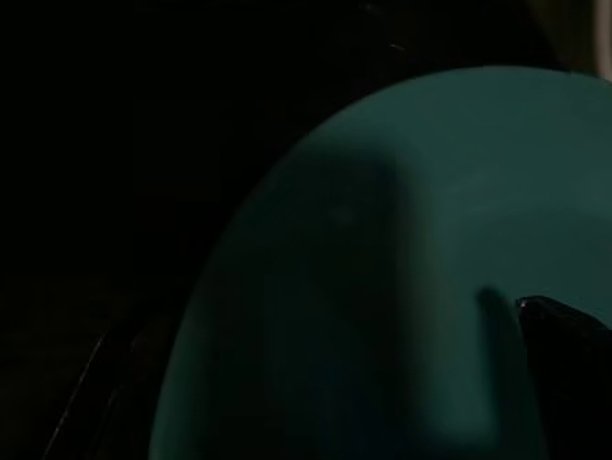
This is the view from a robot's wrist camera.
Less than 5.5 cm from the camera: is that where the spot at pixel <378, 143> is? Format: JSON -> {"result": false}
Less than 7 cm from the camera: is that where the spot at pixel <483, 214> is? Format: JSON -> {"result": false}
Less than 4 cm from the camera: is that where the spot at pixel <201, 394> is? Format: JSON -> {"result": false}
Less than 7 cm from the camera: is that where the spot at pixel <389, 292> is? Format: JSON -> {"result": false}
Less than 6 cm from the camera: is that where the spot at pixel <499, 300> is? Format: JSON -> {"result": false}
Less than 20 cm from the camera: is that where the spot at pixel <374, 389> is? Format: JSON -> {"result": true}
